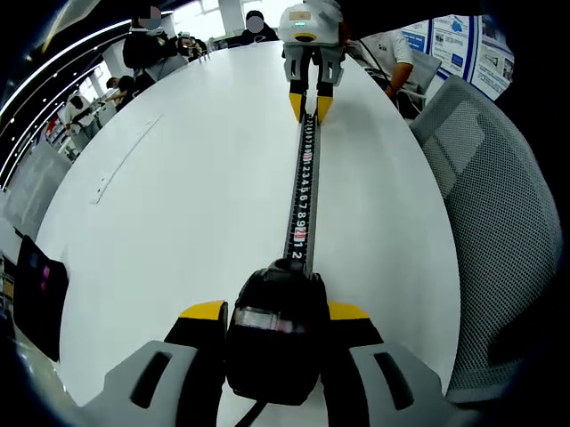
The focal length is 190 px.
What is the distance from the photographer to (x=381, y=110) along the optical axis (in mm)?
296

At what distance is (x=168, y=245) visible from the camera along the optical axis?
0.185 m

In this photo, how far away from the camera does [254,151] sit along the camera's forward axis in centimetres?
25.0

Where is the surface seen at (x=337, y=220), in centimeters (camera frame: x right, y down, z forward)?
(5.9, 0.4, 18.5)

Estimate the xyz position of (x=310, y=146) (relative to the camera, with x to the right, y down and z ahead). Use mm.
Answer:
(39, -91, 230)

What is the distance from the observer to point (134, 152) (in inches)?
12.35

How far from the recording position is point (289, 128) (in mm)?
273

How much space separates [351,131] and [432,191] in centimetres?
15.4

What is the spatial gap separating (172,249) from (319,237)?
158 mm

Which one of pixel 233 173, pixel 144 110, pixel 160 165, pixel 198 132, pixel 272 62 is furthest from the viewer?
pixel 272 62

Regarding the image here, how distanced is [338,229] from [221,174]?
0.522ft

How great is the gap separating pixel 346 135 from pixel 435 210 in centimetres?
16.9

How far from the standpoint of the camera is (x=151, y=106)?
1.598ft

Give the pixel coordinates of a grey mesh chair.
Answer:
(499, 204)

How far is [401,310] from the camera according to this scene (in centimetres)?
13.2

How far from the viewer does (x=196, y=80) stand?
554 mm

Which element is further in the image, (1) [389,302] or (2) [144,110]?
(2) [144,110]
